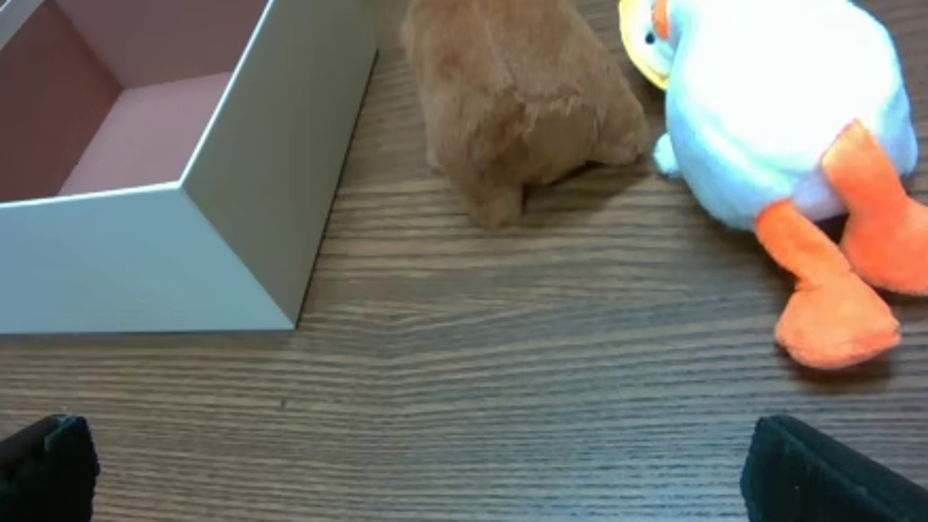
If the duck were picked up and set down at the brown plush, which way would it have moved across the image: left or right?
left
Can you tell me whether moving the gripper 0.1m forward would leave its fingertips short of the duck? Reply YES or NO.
YES
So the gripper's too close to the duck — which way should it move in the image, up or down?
down
